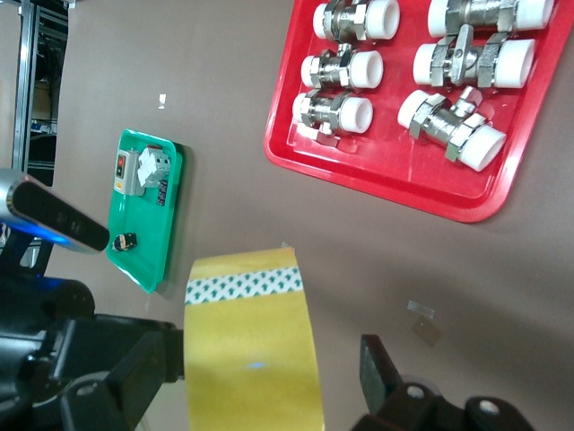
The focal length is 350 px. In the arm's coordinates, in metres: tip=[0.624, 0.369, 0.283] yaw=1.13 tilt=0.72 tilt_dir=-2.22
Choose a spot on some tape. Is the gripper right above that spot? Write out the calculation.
Tape: pixel (252, 360)
Spot straight below the gripper: (266, 343)
Error right in the image ~ 0.004 m
Error up in the image ~ -0.002 m
Image right, in the arm's axes = (cos(yaw), sin(yaw)) = (cos(1.13), sin(1.13)) = (0.427, 0.904)
Image up, in the arm's axes = (-sin(yaw), cos(yaw)) = (-0.904, 0.427)
Move = error right * image right + error up * image up = 0.004 * (0.427, 0.904) + (-0.002) * (-0.904, 0.427) = (0.004, 0.003) m
Target = tip + move = (0.624, 0.369) + (0.004, 0.003) = (0.628, 0.372) m
Distance to move = sqrt(0.004**2 + 0.003**2) = 0.005 m
Lined up (within 0.02 m)? 0.005 < 0.02, so yes
